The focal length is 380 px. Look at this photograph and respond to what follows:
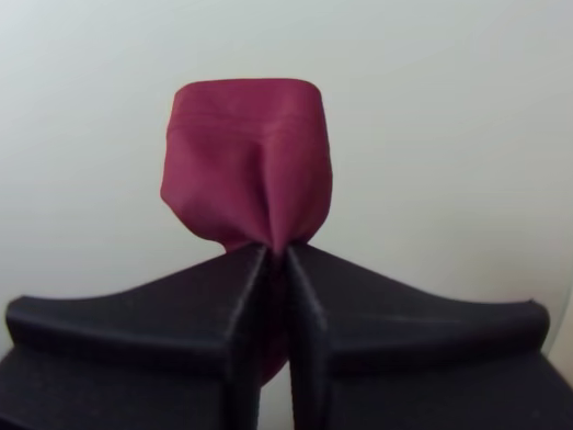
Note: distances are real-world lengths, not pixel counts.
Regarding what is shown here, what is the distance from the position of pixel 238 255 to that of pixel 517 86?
53.9cm

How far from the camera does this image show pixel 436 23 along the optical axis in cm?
40.2

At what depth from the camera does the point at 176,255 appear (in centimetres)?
45.8

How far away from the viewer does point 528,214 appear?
536 mm

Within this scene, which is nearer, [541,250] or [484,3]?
[484,3]

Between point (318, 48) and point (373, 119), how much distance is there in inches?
4.24

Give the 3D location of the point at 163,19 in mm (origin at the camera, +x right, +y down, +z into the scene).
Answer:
(-136, -210, 355)

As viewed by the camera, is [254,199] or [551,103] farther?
[551,103]

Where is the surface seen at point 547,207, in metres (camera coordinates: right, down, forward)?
(0.451, 0.008, 0.541)

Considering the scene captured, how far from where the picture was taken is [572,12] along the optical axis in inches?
16.64

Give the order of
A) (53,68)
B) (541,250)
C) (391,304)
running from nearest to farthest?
1. (391,304)
2. (53,68)
3. (541,250)

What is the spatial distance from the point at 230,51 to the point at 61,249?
1.095 feet

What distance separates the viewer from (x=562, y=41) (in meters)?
0.44

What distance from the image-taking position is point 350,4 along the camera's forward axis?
14.93 inches

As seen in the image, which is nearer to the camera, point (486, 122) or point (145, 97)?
point (145, 97)

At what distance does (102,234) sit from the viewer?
43.4 centimetres

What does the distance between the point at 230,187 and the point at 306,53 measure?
1.106 ft

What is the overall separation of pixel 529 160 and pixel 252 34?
0.46 meters

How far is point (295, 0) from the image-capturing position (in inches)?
14.51

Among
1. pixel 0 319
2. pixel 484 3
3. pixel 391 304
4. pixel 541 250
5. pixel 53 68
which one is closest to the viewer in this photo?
pixel 391 304

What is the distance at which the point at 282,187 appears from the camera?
105mm

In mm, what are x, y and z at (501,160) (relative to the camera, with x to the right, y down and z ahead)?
(318, -69, 489)

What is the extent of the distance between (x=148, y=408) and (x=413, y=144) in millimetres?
469
